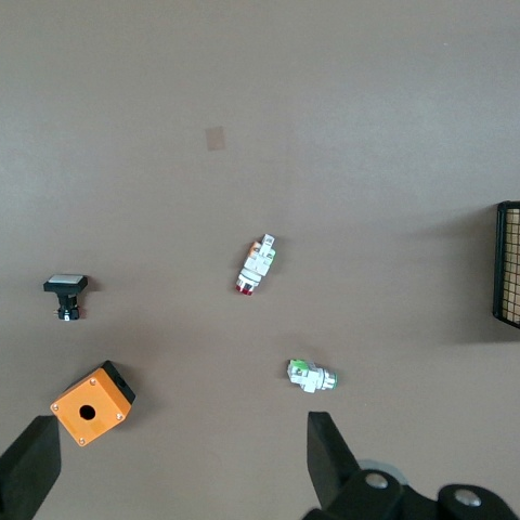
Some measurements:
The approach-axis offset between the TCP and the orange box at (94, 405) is 14.6 in.
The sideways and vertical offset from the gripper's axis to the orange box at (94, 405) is 5.7 in left and 6.1 in down.
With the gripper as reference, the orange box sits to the left.
